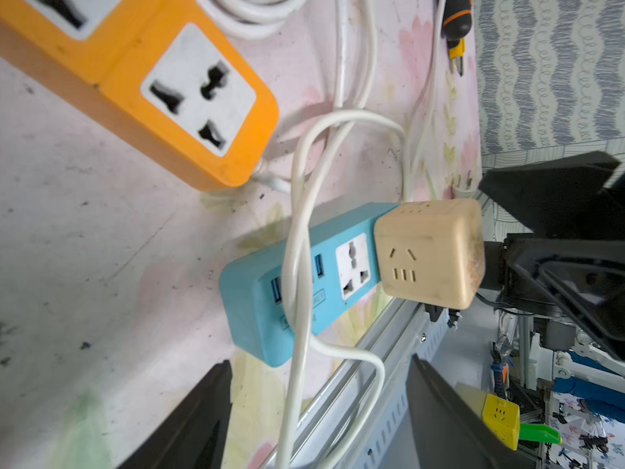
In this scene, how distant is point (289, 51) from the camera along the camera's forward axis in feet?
0.546

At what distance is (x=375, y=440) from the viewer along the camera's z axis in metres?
0.257

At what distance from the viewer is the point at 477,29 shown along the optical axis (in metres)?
0.502

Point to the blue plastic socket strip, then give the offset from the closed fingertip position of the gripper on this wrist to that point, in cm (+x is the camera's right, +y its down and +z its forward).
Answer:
(252,301), offset (-3.1, -1.9, 2.7)

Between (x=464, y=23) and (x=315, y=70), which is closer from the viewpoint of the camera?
(x=315, y=70)

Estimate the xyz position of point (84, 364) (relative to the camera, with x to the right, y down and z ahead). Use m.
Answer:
(-0.088, 0.047, 0.106)

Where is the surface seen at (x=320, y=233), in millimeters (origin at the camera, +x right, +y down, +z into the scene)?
(6, -1, 168)

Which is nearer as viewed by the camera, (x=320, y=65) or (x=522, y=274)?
(x=522, y=274)

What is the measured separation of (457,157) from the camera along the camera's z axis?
0.414 m

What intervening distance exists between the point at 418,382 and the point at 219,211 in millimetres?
116

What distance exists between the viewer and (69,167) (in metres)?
0.099

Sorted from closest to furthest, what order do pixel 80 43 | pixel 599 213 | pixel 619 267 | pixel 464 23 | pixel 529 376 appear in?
pixel 80 43, pixel 619 267, pixel 599 213, pixel 464 23, pixel 529 376

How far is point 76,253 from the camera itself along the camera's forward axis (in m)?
0.102

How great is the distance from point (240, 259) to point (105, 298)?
2.33 inches

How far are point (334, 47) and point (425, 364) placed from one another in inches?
8.11

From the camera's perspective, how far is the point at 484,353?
57.5 centimetres

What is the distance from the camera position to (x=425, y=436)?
0.084 meters

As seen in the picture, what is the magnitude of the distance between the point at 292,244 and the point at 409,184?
210mm
